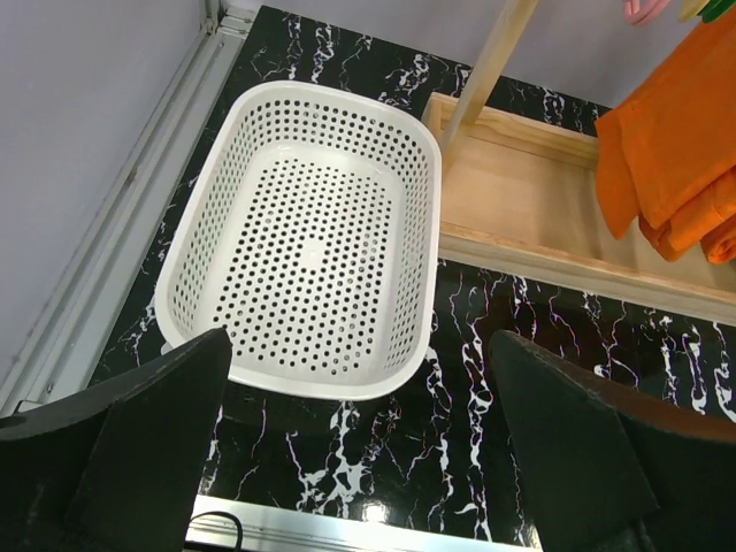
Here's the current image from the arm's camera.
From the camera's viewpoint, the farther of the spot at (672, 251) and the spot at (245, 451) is the spot at (672, 251).
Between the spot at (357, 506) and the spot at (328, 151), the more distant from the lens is the spot at (328, 151).
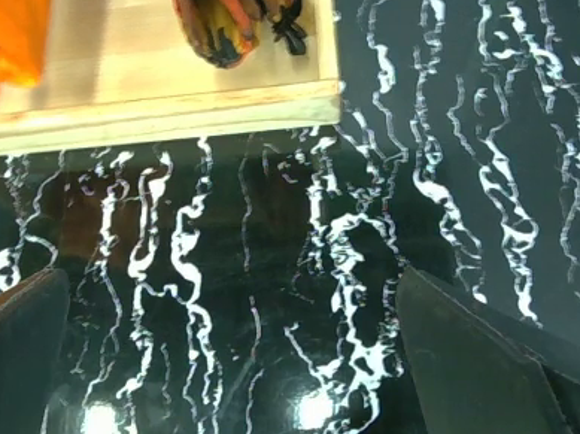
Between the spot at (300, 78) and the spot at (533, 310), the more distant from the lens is the spot at (300, 78).
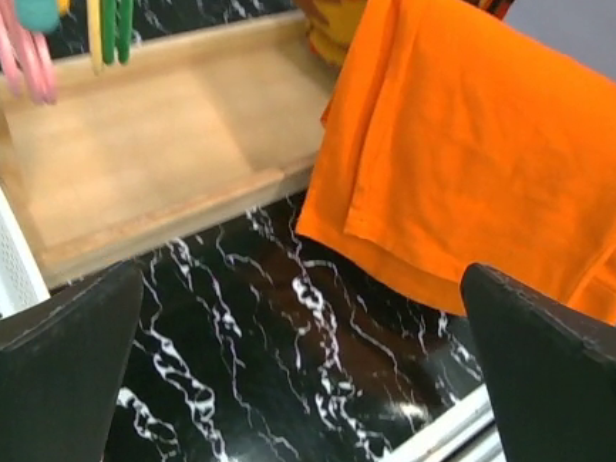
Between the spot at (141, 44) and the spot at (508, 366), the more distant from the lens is the spot at (141, 44).
